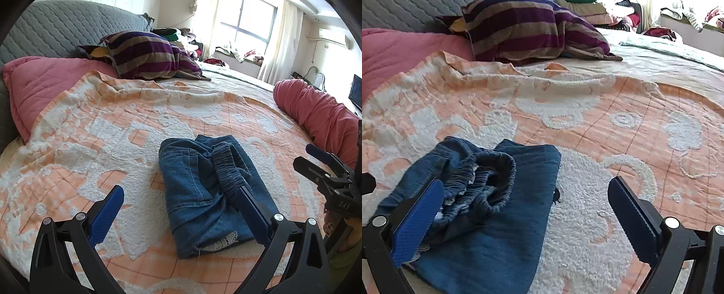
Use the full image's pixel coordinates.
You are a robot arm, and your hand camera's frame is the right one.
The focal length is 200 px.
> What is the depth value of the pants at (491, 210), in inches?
Roughly 7.6 in.
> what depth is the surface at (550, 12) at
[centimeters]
63.5 cm, roughly.
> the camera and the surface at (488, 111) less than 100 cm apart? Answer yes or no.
Yes
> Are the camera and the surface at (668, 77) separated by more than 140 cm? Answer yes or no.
No
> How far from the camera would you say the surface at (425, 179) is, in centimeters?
21.9 cm or so.
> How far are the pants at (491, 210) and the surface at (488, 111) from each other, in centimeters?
Close to 29.4 cm.
